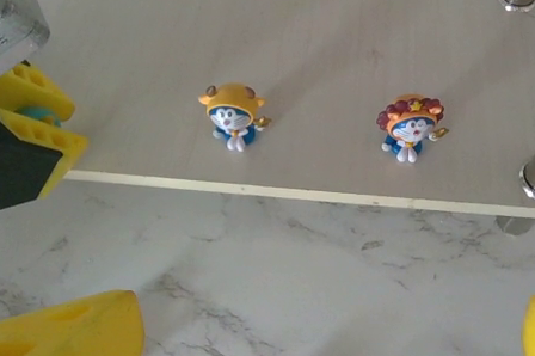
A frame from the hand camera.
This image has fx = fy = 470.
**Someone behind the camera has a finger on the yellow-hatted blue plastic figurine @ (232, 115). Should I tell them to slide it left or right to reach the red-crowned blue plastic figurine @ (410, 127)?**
Right

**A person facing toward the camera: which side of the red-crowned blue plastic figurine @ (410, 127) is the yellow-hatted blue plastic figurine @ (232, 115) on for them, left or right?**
Right

